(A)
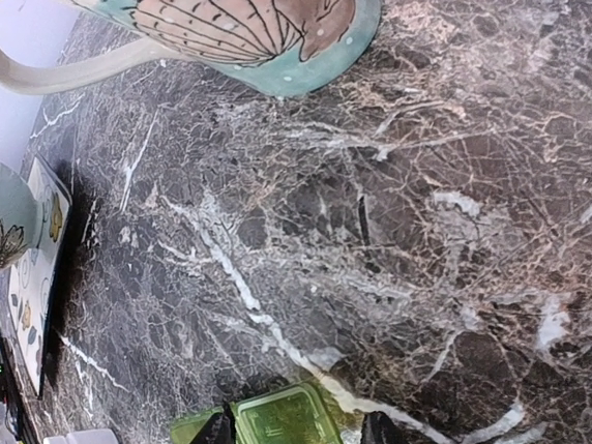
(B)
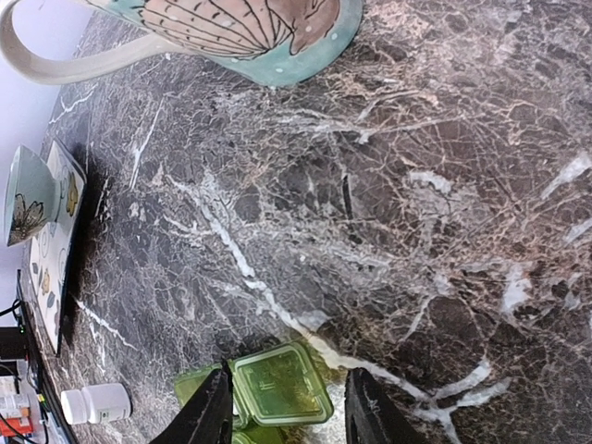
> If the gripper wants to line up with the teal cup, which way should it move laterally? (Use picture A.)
Left
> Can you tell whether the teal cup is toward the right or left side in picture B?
Left
